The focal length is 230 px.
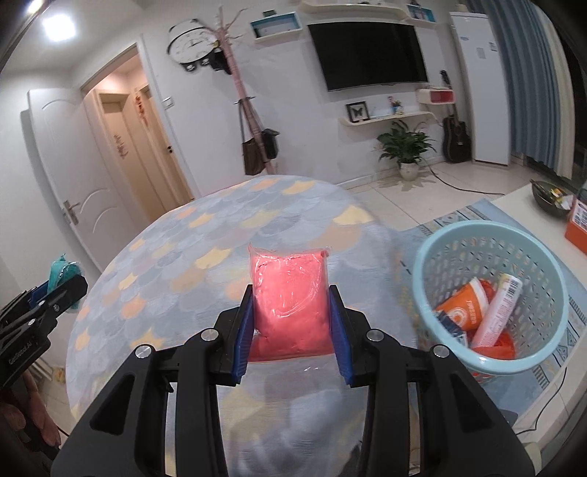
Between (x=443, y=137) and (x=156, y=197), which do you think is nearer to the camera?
(x=443, y=137)

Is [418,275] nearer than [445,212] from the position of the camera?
Yes

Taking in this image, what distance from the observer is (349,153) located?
1.90 meters

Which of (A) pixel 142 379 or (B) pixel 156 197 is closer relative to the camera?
(A) pixel 142 379

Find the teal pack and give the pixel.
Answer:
[62,273]

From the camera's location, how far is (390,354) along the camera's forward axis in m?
0.07

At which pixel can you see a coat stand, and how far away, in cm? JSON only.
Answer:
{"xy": [253, 121], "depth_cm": 143.2}

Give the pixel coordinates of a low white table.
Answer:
(521, 206)

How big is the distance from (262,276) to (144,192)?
3.54 metres

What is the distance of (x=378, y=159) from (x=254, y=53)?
1.48 metres

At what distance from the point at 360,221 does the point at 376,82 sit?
76.73 inches

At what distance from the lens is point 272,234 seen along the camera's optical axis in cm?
30.5

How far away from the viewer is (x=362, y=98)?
1652 millimetres

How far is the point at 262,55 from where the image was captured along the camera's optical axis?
1.36 meters

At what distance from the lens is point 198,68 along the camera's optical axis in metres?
1.33

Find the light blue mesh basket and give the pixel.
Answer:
(433,264)

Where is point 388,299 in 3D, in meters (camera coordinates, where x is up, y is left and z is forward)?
(-0.054, -0.084, 0.183)

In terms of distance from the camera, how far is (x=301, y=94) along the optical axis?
158.1 cm

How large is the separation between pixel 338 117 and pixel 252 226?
1.77 metres

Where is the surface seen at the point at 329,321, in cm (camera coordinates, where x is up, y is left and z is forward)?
(-4.0, -1.8, 10.5)

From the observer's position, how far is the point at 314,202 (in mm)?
338

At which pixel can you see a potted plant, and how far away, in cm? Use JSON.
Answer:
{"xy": [405, 147], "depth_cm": 168.5}

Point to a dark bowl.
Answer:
(550,196)
